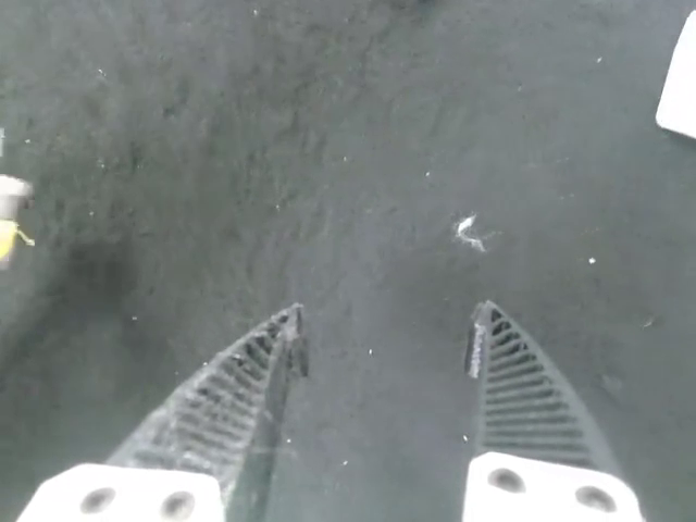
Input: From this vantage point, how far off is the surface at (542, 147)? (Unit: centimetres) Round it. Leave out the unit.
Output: 20
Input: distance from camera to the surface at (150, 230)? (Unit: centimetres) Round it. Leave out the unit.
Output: 19
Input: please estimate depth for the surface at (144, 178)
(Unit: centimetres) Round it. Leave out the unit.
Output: 19
